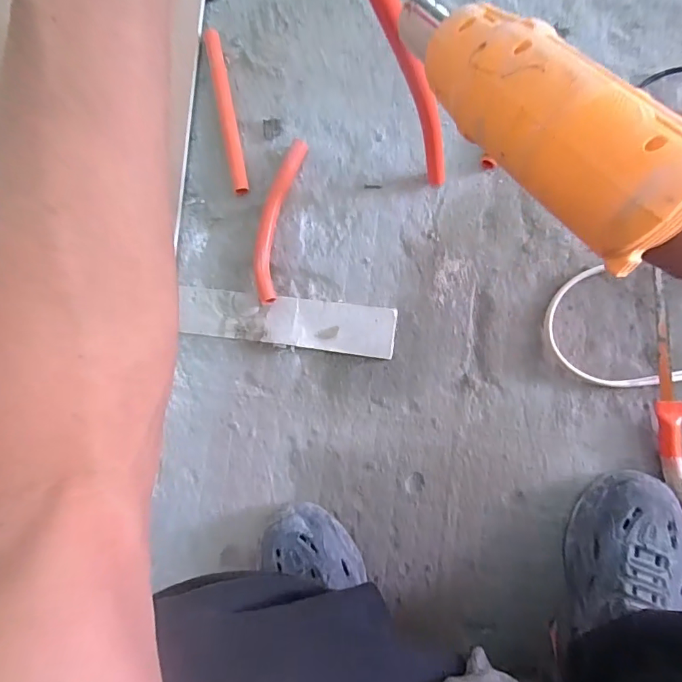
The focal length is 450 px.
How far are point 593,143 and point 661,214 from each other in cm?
4.8

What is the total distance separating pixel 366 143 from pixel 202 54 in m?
0.268

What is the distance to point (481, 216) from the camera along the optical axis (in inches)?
21.80

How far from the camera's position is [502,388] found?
0.539m

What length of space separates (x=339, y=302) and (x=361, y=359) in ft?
0.253

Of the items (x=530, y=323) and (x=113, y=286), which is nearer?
(x=113, y=286)

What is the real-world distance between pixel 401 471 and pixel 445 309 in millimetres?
208

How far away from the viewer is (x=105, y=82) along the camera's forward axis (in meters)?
0.165

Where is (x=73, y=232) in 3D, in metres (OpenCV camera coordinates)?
(-0.097, -0.039, 0.161)

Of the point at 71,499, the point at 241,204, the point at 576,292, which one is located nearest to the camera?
the point at 71,499

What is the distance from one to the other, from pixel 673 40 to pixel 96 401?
730mm

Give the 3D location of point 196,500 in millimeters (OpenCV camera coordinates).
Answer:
(-191, 210, 587)

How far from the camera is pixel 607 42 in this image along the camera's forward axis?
548 millimetres

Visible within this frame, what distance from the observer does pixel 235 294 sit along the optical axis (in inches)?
22.96

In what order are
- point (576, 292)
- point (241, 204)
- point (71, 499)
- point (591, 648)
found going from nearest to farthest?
point (71, 499), point (591, 648), point (576, 292), point (241, 204)

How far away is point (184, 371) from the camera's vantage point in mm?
598

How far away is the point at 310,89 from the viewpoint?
597 mm

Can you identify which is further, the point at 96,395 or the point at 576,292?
the point at 576,292

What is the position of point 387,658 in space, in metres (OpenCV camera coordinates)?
(0.025, 0.169, 0.238)

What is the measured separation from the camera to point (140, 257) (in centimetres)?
18.1

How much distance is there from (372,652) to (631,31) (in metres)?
0.715

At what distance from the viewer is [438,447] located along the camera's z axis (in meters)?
0.545

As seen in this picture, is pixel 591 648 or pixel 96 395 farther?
pixel 591 648
